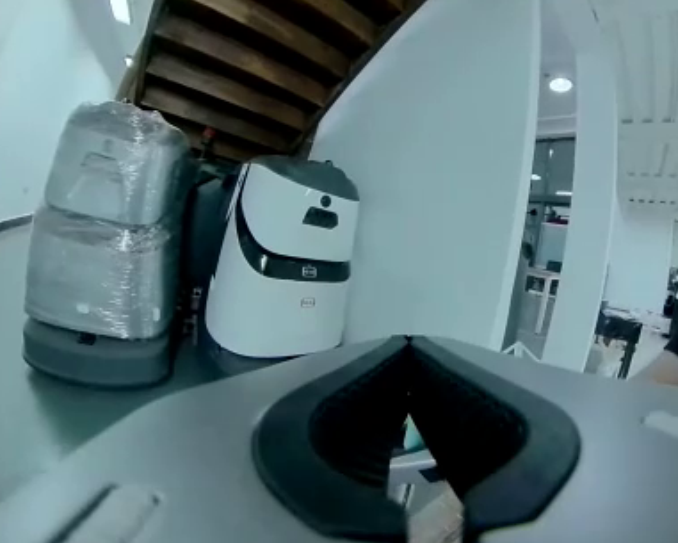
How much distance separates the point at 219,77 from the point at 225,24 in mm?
385

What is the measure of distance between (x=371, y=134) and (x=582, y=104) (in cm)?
137.9

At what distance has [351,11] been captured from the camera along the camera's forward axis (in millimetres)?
1035

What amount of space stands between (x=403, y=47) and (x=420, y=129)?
2.298ft

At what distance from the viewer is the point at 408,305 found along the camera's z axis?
1.094 m

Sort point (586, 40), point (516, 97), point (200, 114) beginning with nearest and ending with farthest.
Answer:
point (516, 97), point (586, 40), point (200, 114)

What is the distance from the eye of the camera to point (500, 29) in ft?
2.247

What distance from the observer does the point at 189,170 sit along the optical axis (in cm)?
117.4

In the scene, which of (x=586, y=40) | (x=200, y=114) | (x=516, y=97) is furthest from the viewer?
(x=200, y=114)

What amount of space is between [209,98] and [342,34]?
0.982m

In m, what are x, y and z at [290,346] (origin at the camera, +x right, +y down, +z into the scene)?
(-0.202, 0.311, 1.156)

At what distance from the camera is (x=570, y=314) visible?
1155 mm

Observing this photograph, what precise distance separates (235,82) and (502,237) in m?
1.820

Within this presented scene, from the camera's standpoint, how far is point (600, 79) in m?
0.847

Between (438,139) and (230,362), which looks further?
(230,362)

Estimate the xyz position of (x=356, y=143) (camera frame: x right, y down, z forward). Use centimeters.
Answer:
(8.7, -78.1, 152.1)

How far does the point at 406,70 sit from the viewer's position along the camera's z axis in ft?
3.861

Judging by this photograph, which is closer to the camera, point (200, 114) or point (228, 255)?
point (228, 255)

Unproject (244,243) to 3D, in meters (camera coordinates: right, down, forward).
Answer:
(-0.376, -0.103, 1.076)

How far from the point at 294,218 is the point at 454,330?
73.6cm

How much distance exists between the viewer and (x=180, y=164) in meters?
1.033

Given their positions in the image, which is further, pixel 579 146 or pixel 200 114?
pixel 200 114

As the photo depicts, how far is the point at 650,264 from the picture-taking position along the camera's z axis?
320.3 centimetres
